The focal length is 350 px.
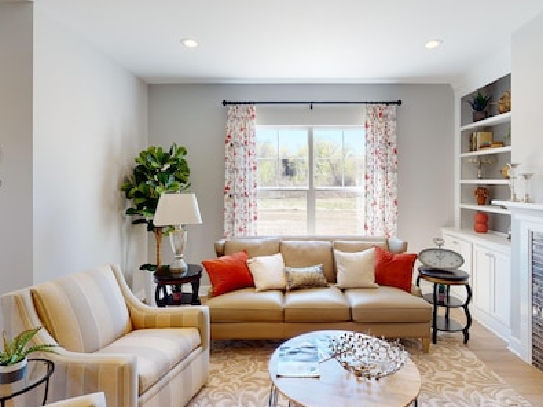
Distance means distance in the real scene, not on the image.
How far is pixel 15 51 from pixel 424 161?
4.42 meters

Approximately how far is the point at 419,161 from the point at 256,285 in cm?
281

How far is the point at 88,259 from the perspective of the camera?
11.4 feet

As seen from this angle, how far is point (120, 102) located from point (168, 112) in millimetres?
775

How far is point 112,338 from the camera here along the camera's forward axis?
7.74 ft

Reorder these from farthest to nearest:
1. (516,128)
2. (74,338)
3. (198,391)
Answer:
(516,128) → (198,391) → (74,338)

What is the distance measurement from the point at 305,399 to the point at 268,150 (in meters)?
3.53

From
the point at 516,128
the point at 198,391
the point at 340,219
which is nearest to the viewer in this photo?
the point at 198,391

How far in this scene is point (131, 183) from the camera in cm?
427

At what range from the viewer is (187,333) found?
2.47 meters

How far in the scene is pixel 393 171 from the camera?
449cm

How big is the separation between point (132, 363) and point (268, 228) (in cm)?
307

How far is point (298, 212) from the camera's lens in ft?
15.7

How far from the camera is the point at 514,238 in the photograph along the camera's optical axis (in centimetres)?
301

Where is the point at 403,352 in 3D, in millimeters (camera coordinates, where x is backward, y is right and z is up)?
(-1985, 780, -878)

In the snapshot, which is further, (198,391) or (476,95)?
(476,95)

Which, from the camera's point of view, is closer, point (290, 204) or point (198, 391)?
point (198, 391)

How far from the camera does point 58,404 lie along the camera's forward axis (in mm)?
1398

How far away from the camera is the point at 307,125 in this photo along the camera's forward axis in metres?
4.67

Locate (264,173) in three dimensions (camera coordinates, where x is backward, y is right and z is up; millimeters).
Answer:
(-4785, -77, 396)

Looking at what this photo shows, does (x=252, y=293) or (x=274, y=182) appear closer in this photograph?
(x=252, y=293)

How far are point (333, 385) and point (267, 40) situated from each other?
9.79ft

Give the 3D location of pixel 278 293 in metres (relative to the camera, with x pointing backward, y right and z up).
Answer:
(-3.31, 0.08, -0.86)
